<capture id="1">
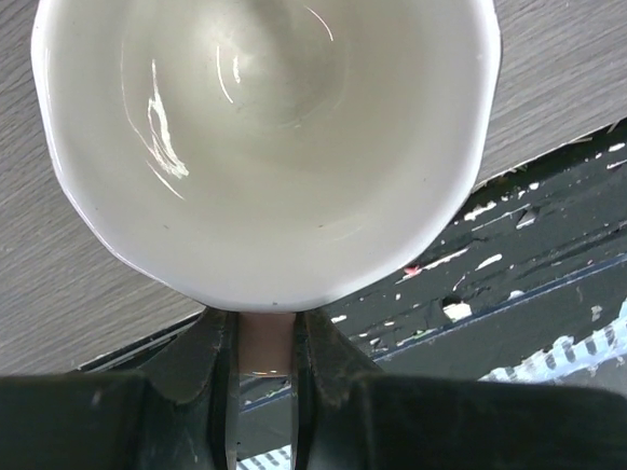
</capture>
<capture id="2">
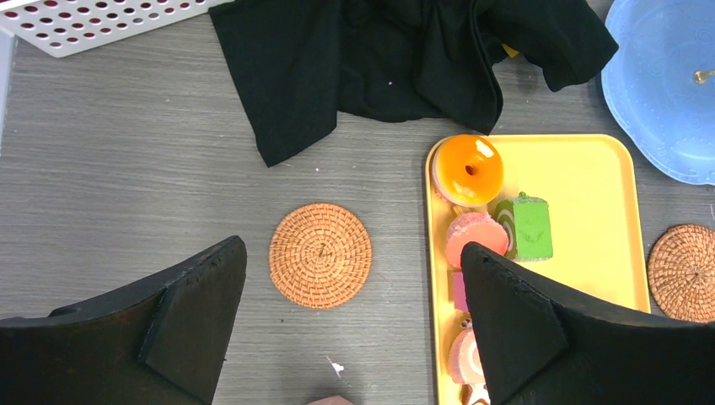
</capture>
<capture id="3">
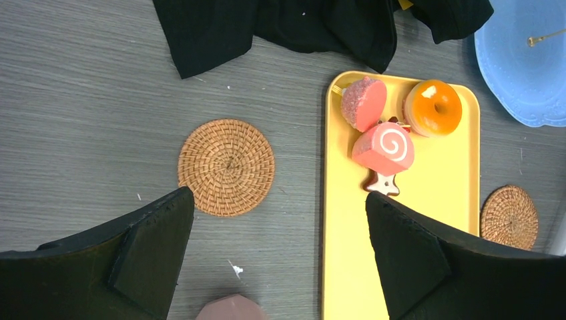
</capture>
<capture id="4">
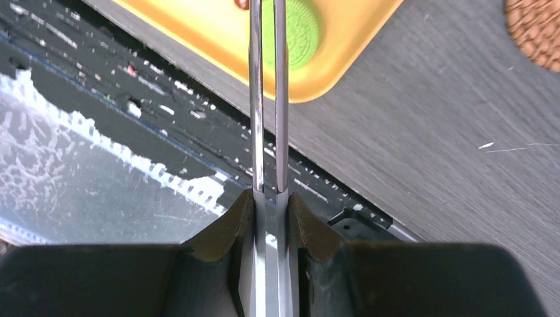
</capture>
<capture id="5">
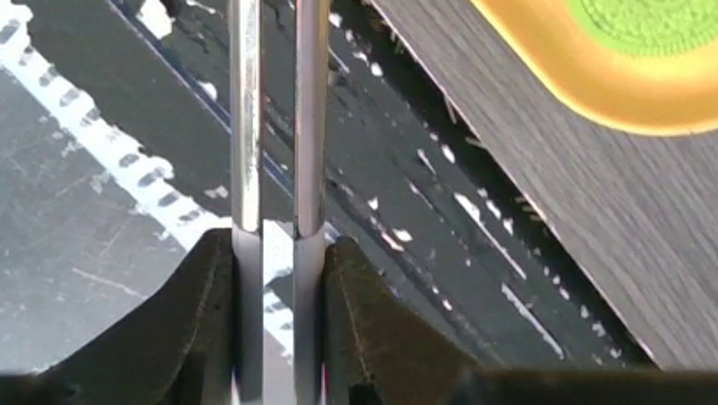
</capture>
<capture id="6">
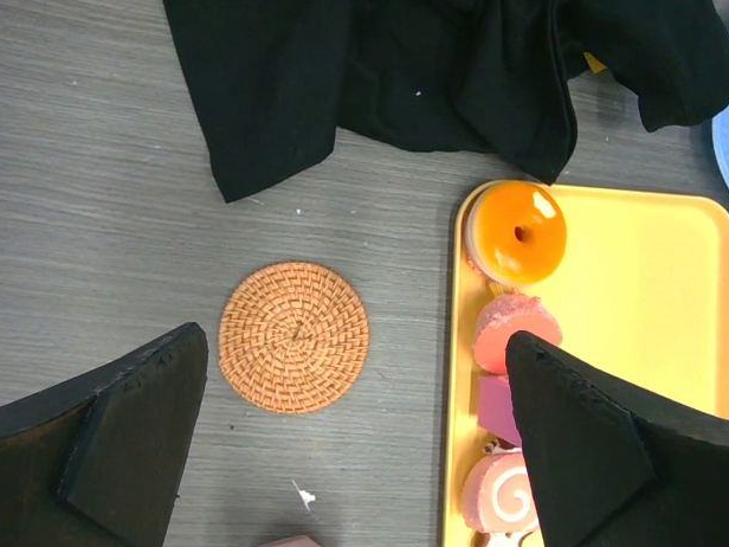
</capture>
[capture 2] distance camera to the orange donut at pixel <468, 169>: 35cm
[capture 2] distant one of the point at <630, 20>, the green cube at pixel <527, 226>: the point at <630, 20>
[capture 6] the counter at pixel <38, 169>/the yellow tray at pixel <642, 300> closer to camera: the counter
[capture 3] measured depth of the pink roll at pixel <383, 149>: 30cm
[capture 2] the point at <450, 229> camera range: 33cm
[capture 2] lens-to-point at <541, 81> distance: 39cm
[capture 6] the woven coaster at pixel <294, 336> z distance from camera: 33cm
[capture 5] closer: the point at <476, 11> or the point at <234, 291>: the point at <234, 291>
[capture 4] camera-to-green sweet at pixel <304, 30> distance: 16cm
